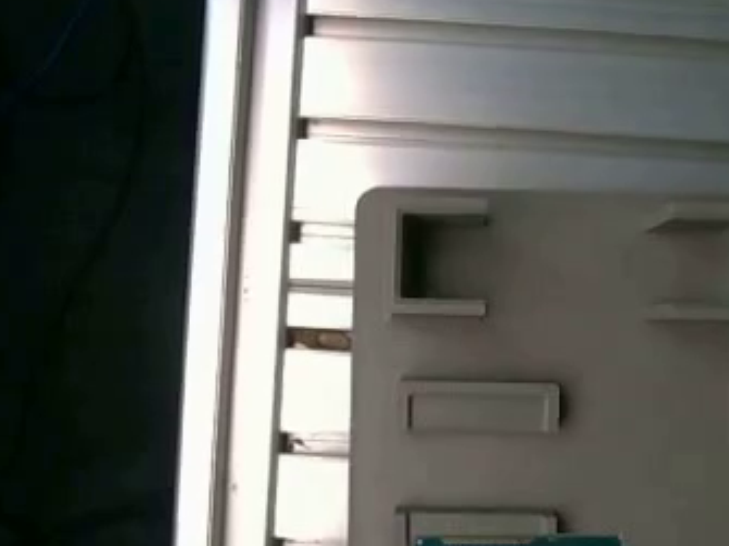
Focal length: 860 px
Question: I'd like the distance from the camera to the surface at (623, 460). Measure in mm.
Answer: ~309 mm.

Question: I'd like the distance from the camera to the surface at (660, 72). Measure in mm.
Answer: ~321 mm.

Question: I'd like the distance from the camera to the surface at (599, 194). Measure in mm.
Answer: ~315 mm.

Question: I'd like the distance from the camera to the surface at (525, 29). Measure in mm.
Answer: ~327 mm.

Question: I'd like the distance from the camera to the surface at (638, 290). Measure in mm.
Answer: ~311 mm.

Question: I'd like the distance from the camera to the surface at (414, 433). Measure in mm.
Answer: ~315 mm.

